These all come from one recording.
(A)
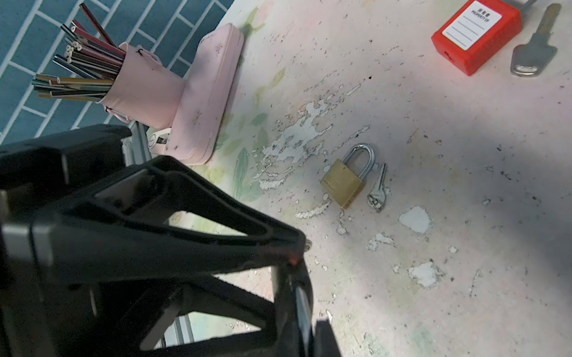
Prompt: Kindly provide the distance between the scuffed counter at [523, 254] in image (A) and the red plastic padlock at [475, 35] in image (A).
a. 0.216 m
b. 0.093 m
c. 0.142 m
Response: c. 0.142 m

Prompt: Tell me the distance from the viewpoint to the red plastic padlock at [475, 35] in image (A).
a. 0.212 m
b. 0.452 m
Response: a. 0.212 m

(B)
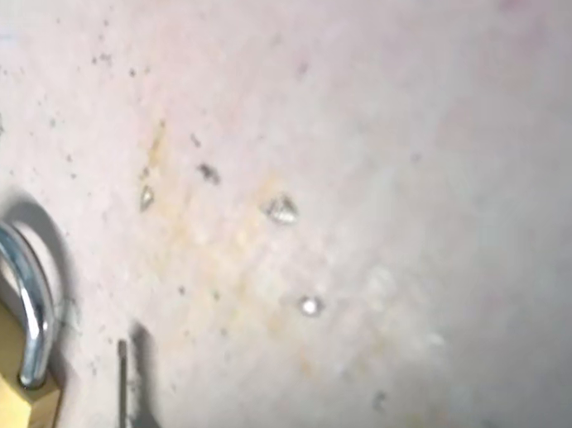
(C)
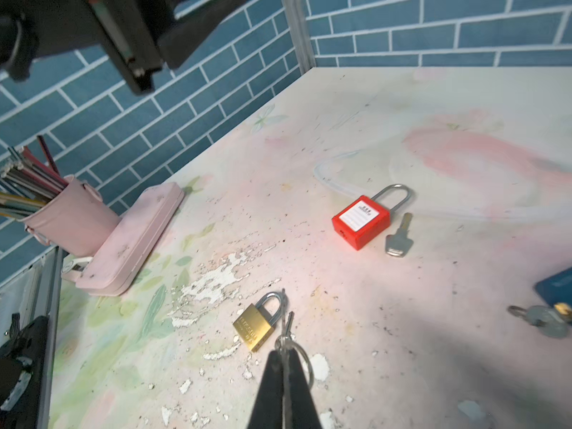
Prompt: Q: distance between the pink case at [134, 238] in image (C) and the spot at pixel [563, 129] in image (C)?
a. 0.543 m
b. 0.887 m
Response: a. 0.543 m

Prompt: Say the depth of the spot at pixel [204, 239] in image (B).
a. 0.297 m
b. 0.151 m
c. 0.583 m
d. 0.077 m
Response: d. 0.077 m

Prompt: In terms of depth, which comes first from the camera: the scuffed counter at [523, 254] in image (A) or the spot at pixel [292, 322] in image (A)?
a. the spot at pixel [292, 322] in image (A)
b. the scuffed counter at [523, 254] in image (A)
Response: a. the spot at pixel [292, 322] in image (A)

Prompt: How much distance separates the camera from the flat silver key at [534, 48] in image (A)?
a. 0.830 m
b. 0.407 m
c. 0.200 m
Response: c. 0.200 m

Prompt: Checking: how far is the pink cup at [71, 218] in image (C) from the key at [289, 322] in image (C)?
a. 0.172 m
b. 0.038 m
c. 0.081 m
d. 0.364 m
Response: d. 0.364 m

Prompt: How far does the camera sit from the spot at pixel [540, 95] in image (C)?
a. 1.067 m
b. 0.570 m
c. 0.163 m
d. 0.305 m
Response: d. 0.305 m

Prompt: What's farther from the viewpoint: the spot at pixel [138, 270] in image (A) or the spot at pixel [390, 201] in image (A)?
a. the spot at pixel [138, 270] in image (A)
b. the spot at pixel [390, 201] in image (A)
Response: b. the spot at pixel [390, 201] in image (A)

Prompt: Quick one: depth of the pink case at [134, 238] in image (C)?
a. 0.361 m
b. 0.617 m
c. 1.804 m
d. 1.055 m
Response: a. 0.361 m

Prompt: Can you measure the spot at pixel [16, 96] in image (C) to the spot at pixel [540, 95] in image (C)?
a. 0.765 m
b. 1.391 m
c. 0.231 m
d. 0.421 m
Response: a. 0.765 m

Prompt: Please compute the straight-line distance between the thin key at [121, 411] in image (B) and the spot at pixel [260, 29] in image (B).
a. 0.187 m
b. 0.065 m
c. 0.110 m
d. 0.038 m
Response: b. 0.065 m

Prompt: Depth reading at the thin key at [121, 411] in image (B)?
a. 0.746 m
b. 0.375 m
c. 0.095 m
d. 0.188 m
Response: c. 0.095 m

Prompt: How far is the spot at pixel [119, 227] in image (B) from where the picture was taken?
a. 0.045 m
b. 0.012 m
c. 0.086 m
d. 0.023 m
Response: c. 0.086 m

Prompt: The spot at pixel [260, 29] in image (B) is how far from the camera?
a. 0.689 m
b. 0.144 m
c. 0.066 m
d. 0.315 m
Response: c. 0.066 m

